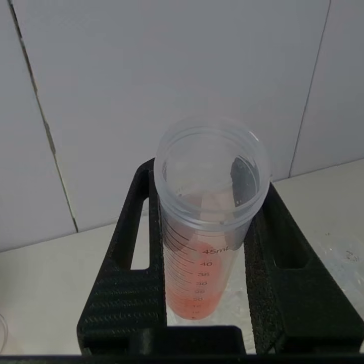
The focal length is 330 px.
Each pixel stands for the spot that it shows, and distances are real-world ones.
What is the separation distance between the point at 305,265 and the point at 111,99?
37.5 centimetres

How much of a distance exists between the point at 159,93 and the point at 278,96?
193mm

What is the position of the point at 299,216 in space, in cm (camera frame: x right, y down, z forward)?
(19.5, 5.7, 55.1)

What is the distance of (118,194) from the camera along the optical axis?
0.510 metres

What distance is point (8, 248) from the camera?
49.4 cm

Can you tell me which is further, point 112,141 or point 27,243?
point 27,243

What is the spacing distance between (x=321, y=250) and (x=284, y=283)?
1.536 ft

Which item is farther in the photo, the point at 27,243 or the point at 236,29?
the point at 27,243

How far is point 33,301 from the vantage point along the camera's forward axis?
0.433 metres

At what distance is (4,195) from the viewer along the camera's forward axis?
43.9 cm

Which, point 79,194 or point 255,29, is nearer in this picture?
point 255,29

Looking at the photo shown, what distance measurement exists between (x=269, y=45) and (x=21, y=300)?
0.485 m

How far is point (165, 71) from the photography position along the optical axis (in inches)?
16.45

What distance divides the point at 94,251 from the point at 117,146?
16.8 centimetres

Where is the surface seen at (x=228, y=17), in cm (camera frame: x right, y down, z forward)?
(5.8, -20.5, 40.5)

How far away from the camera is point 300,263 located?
84 millimetres

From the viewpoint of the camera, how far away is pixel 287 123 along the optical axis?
54.5 centimetres

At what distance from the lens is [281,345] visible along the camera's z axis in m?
0.066

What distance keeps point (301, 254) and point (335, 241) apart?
477mm

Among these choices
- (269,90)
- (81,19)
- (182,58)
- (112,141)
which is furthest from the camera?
(269,90)

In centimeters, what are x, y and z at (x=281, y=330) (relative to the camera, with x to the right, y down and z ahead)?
(2.0, 3.0, 6.6)

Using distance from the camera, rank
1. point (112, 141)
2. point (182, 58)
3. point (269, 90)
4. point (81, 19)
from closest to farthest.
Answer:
point (81, 19), point (182, 58), point (112, 141), point (269, 90)

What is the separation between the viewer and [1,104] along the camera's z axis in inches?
14.56
